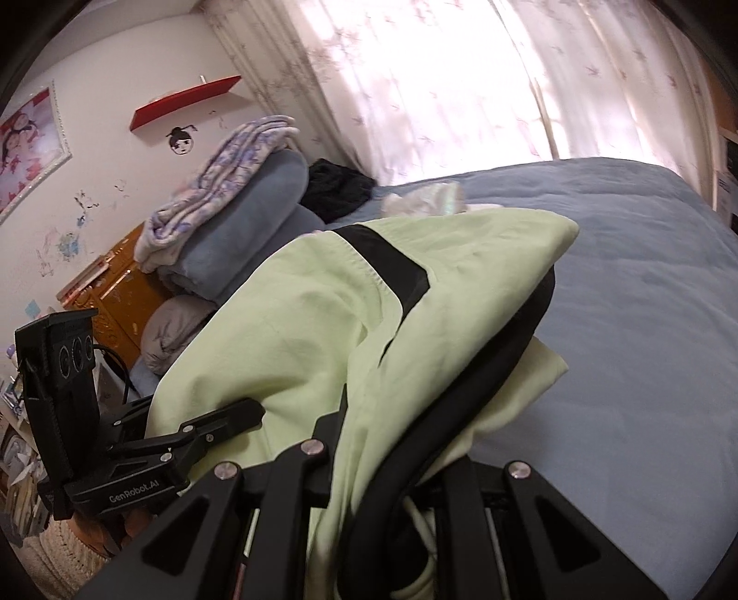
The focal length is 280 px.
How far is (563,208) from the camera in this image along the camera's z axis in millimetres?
573

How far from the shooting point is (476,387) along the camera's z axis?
0.08m

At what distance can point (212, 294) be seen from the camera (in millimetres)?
774

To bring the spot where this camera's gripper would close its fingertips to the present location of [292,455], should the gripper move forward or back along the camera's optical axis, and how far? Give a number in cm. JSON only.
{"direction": "back", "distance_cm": 5.4}

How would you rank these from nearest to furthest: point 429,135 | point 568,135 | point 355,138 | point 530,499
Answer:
point 530,499
point 568,135
point 429,135
point 355,138

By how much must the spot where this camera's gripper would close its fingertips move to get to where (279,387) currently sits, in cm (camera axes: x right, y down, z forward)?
(-5.2, 0.3, 2.1)

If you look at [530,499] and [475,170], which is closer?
[530,499]

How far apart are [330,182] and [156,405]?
1346mm

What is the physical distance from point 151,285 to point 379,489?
1.21 m

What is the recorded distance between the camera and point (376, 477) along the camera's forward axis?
0.227 feet

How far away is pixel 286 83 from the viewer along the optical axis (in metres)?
1.11

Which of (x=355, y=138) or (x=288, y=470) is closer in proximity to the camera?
(x=288, y=470)

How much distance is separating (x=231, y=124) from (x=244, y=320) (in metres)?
1.74

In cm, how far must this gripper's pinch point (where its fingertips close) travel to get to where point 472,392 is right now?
6.2

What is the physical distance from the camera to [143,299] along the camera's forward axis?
85.9cm

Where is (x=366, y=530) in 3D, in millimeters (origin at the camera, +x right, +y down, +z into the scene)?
(-1, 57, 60)

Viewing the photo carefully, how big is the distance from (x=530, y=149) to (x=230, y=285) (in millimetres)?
1310

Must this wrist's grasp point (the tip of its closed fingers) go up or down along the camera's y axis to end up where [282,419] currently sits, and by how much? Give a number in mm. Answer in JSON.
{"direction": "down", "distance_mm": 21}

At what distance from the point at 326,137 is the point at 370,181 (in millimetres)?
389

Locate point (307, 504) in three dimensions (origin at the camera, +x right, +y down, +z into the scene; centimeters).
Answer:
(-1.7, 5.1, 6.3)

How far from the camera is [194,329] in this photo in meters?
0.79

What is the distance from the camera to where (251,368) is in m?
0.14

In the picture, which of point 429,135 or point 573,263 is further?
point 429,135

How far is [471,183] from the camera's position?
3.176 ft

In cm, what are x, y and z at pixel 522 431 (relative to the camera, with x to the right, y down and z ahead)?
(18.0, 13.4, 27.9)

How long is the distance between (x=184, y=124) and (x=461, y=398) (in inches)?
69.73

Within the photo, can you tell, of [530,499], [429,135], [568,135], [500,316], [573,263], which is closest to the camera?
[530,499]
